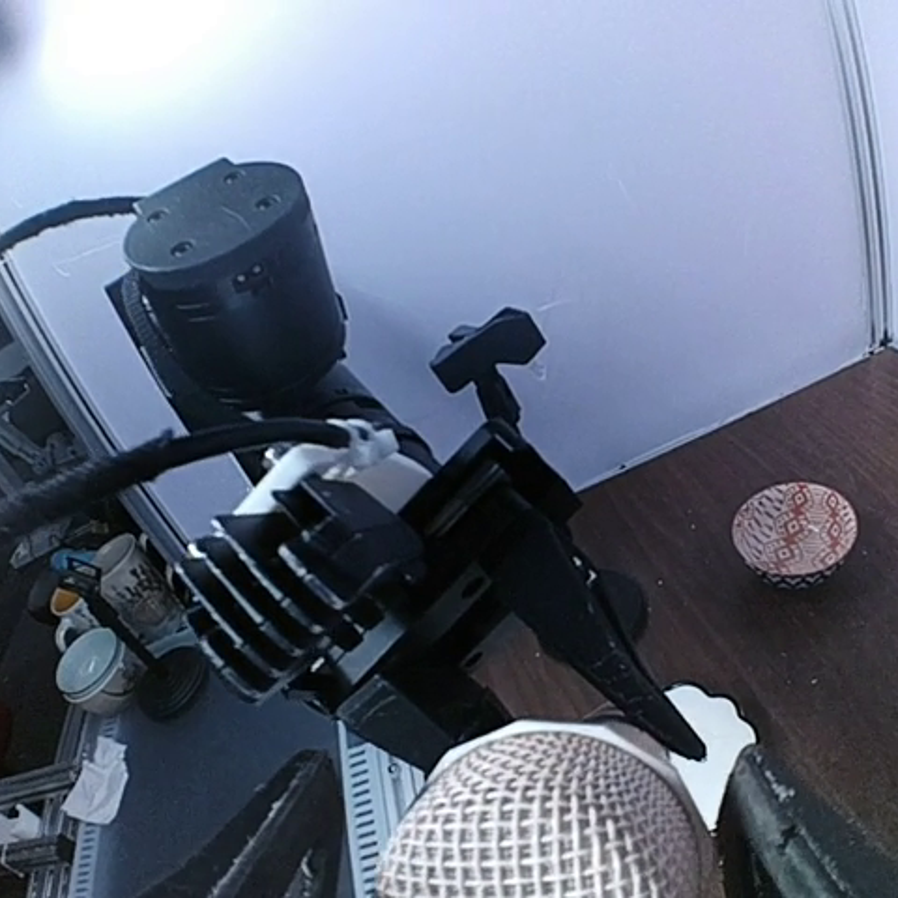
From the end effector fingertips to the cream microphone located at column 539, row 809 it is 2.7 centimeters.
